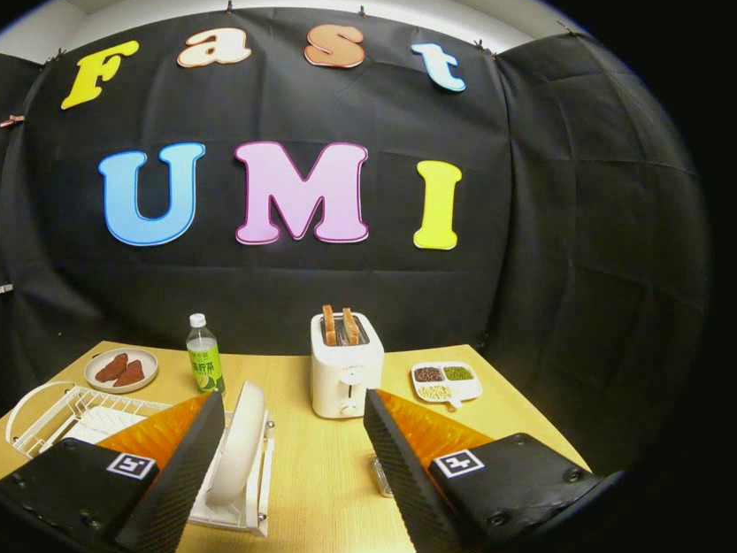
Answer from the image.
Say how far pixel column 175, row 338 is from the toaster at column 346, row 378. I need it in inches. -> Just about 20.9 in.
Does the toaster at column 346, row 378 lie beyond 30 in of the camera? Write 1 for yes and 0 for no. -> 0
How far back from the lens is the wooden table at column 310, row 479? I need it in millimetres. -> 322 mm.
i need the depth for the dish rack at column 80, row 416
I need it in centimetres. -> Somewhere near 26.4 cm.
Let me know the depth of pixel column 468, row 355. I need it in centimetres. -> Depth: 78.8 cm.
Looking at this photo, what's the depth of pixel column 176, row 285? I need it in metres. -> Approximately 0.615 m.
